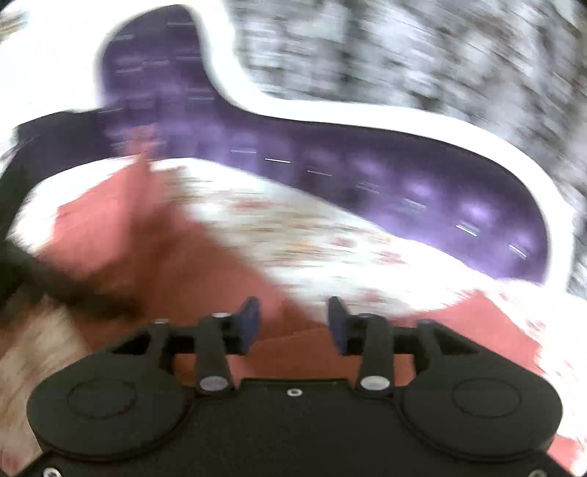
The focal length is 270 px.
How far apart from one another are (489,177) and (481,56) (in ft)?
0.705

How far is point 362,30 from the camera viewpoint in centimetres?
36.6

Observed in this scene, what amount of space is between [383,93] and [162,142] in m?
0.522

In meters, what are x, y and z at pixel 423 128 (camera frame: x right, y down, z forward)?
(0.197, -0.184, 0.368)

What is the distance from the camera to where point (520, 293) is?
0.294 metres

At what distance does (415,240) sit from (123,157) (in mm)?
712

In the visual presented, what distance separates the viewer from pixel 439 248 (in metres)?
0.403

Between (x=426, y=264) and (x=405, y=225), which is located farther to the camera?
(x=405, y=225)

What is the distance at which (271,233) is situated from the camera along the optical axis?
0.366 meters

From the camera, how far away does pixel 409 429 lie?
0.042m

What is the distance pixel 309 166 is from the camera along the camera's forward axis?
48.0 cm

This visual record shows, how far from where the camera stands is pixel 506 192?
1.064ft

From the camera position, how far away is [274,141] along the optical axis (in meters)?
0.500

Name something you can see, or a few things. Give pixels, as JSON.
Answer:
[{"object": "pants", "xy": [154, 250]}]

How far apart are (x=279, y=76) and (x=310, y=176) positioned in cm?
24.8

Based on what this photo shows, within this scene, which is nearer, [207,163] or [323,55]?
[323,55]

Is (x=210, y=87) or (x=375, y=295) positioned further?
(x=210, y=87)

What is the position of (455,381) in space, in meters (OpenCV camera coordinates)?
(0.038, 0.032, 0.052)
